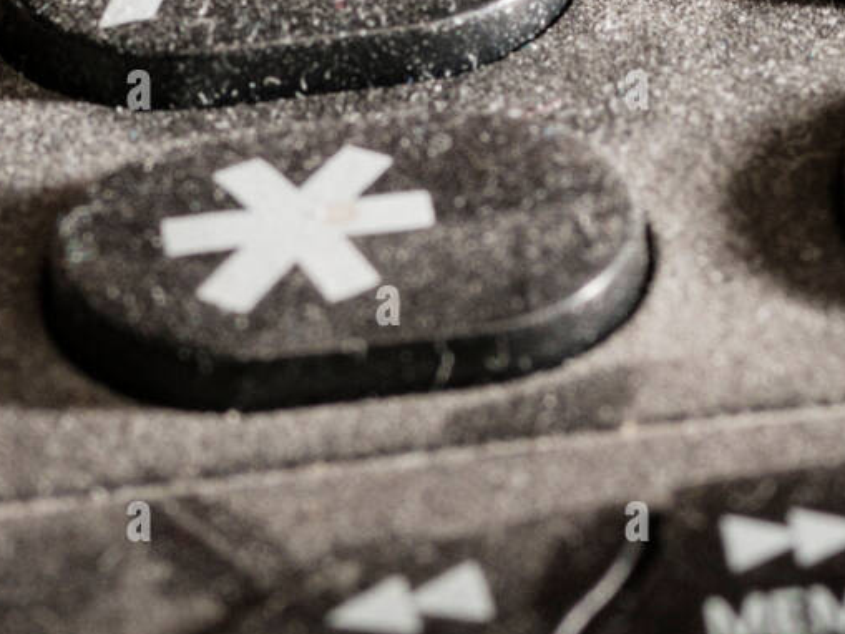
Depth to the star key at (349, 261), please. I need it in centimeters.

9.4 centimeters

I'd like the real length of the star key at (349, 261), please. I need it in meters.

0.013 meters

